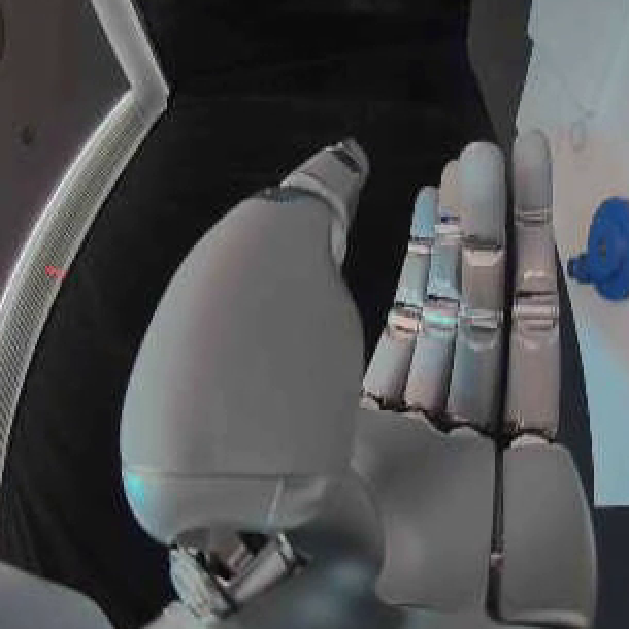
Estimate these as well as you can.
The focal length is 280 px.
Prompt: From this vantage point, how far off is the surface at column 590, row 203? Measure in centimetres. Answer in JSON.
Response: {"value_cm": 15.1}

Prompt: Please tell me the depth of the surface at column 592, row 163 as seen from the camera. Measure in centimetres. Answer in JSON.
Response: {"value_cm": 14.0}

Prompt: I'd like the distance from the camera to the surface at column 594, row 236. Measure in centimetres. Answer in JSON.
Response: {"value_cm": 13.4}

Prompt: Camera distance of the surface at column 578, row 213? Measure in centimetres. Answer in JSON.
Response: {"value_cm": 17.3}

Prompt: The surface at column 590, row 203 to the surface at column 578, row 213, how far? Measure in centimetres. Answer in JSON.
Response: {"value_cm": 2.3}

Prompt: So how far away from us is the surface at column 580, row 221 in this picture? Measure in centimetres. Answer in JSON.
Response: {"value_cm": 17.1}

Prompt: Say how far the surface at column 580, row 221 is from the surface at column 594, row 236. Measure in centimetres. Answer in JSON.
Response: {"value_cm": 5.4}

